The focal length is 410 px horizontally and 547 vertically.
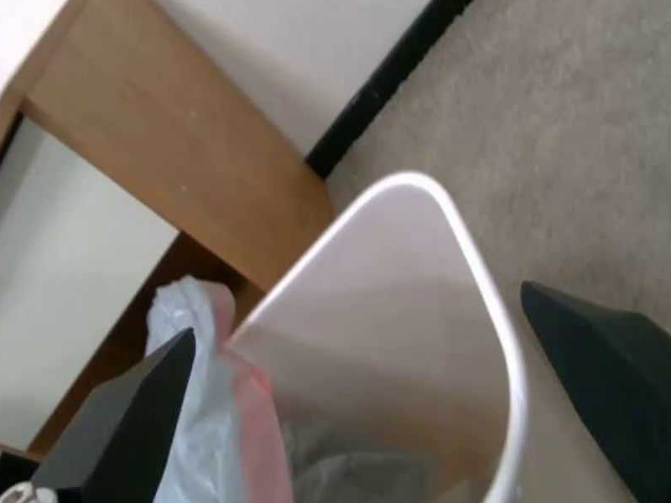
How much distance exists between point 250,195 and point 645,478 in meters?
0.487

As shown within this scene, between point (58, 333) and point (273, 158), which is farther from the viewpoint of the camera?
point (273, 158)

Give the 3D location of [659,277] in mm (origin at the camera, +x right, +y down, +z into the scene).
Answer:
(287, 17, 358)

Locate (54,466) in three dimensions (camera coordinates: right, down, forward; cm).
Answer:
(-5.3, 3.1, 7.6)

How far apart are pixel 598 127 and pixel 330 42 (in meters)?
0.396

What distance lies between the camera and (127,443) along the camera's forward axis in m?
0.086

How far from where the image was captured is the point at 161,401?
0.337 ft

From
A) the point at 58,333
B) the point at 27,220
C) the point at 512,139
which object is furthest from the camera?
the point at 512,139

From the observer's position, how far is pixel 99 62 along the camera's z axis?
411 millimetres

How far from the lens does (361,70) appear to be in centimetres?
69.2

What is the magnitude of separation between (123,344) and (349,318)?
593 millimetres

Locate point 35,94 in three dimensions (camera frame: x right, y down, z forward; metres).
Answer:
(-0.243, -0.096, 0.325)

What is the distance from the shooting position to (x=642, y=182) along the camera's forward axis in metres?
0.395

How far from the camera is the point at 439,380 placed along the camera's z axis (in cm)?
31.1

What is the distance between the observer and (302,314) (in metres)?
0.259

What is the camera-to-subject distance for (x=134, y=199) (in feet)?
1.247

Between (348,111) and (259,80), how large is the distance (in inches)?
6.26

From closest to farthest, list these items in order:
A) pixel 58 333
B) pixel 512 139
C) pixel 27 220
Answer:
1. pixel 27 220
2. pixel 58 333
3. pixel 512 139

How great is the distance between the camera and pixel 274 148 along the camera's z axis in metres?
0.666

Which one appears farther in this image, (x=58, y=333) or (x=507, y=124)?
(x=507, y=124)

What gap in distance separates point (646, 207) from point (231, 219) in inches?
16.66

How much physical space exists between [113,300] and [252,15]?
0.377m

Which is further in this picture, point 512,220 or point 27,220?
point 512,220
